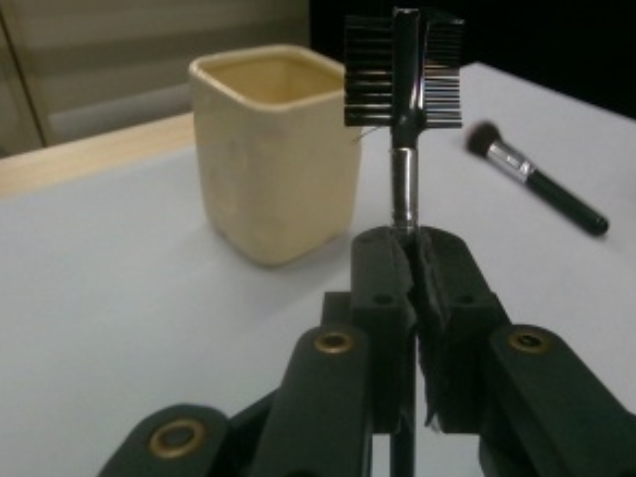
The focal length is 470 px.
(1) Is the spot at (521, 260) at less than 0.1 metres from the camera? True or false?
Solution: false
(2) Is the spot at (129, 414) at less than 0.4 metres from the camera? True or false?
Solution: true
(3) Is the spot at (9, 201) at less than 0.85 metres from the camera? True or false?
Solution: true
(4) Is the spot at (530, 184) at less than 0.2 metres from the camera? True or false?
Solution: false
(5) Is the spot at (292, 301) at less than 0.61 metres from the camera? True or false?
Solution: true
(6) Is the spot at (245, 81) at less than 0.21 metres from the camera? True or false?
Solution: false
